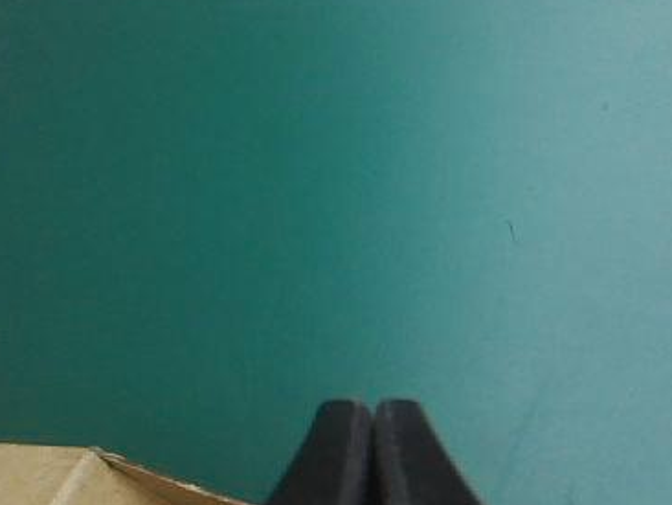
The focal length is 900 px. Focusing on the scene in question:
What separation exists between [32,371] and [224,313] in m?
0.119

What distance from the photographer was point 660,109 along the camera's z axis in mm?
488

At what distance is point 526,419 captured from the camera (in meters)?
0.435

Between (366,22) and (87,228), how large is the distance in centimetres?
21.8

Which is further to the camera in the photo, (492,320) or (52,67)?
(52,67)

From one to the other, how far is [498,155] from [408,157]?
52mm

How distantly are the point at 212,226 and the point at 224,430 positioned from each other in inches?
4.93

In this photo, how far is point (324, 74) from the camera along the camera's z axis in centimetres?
56.7

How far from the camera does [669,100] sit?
48.8 cm

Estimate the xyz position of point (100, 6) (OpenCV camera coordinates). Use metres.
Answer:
(-0.169, -0.177, 0.653)

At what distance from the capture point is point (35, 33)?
25.94 inches

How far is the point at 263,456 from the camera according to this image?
467mm

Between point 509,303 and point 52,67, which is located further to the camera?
point 52,67

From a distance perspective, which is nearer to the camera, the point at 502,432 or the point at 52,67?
the point at 502,432

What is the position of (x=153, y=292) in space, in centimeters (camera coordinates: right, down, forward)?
(-10.6, 2.3, 53.0)

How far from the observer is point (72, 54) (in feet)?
2.096

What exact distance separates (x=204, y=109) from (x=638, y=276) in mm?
289

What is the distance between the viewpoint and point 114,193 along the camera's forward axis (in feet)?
1.877

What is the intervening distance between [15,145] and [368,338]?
0.292 metres

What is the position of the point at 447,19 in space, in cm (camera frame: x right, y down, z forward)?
(6.9, -14.5, 55.8)

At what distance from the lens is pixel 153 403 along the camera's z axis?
19.61 inches
